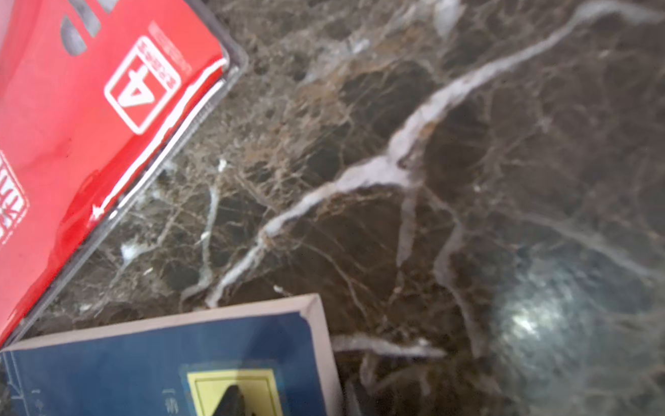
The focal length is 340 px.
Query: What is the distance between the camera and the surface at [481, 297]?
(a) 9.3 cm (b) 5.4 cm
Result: a
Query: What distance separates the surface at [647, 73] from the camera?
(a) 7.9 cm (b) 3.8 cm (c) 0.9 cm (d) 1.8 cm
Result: a
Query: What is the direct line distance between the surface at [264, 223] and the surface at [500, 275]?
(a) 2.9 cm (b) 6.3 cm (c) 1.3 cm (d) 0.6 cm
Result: b
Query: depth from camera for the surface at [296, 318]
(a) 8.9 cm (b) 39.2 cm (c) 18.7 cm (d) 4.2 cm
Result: a
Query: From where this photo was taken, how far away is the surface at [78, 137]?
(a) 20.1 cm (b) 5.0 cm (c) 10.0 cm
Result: c
